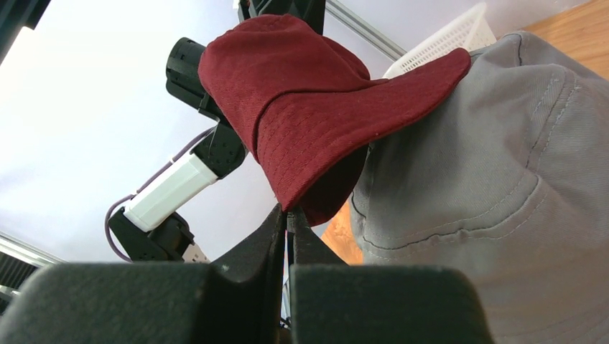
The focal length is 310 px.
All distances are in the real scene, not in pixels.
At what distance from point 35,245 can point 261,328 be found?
1087 millimetres

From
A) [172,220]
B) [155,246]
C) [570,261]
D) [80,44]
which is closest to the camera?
[570,261]

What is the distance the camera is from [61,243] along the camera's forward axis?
0.855m

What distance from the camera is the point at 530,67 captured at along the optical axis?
5.70 inches

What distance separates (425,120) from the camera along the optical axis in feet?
0.515

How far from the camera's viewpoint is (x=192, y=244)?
556 mm

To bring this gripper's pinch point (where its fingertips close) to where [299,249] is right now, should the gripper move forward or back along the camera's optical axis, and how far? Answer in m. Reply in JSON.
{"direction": "back", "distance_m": 0.061}

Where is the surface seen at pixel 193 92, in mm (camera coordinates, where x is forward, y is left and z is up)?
(375, 132, 95)

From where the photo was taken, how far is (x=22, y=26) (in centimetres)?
220.4

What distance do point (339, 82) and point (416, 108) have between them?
45 mm

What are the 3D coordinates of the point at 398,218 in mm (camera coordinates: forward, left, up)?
(155, -49, -24)

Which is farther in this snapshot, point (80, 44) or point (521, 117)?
point (80, 44)

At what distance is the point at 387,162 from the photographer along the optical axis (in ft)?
0.575

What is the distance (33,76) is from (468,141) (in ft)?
3.402

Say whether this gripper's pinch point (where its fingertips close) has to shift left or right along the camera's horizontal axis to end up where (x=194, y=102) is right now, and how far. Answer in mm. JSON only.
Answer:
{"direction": "left", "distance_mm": 128}

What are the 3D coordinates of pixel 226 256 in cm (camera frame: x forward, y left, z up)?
(8.4, 2.1, -2.4)

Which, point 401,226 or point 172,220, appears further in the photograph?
point 172,220

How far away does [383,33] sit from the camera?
87.5 cm

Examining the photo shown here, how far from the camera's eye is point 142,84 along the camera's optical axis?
83.3 centimetres

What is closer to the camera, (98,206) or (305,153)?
(305,153)

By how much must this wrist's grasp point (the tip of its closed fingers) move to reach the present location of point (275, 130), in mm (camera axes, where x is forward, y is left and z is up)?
(7, 7, 40)

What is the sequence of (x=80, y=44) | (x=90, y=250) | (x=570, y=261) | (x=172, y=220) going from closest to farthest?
(x=570, y=261) → (x=172, y=220) → (x=80, y=44) → (x=90, y=250)

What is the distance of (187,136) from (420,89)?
80.7 centimetres

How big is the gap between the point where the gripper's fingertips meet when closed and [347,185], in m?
0.062

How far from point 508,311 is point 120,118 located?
93.3 centimetres

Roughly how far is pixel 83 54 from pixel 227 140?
684 millimetres

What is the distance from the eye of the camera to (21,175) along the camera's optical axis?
0.819 metres
